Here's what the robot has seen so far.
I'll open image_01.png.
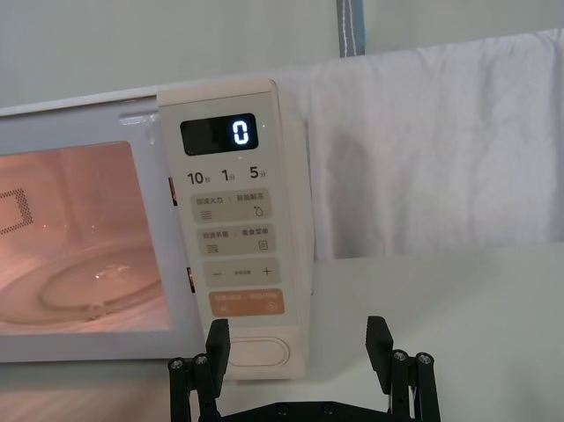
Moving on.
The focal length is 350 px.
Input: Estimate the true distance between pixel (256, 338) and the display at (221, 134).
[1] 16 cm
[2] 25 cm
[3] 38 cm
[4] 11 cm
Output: 1
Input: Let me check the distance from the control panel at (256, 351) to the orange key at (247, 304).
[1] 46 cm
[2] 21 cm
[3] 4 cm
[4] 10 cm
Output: 3
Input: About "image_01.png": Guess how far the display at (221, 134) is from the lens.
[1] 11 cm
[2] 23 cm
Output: 2
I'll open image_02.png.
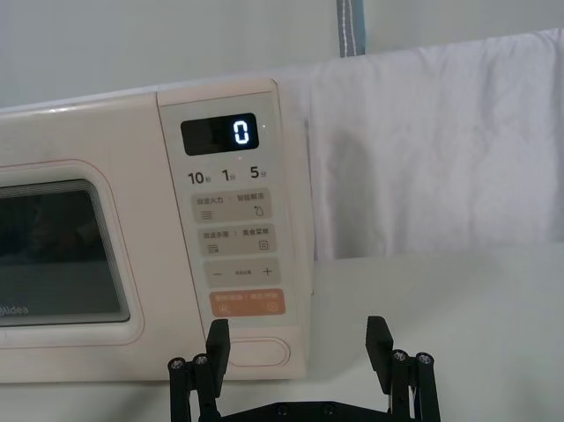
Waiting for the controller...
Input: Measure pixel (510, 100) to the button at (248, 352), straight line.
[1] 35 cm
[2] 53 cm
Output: 2
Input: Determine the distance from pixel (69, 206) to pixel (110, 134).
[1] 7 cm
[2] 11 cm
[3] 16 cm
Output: 1
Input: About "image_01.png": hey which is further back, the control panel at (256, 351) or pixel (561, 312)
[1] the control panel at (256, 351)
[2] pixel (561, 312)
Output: 2
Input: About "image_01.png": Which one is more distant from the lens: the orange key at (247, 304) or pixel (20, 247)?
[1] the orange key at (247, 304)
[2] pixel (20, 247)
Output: 2
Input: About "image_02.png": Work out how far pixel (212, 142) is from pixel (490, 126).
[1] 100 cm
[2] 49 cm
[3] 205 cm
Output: 2
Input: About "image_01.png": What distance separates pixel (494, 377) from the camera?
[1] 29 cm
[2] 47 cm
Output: 1
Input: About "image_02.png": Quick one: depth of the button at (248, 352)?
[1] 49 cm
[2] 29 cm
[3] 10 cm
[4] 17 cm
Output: 2
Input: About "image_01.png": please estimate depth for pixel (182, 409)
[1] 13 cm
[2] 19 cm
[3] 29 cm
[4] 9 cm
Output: 1
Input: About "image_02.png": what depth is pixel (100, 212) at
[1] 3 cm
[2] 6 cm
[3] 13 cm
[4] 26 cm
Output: 4
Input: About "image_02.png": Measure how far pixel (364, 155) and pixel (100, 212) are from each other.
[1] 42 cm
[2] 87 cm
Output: 1
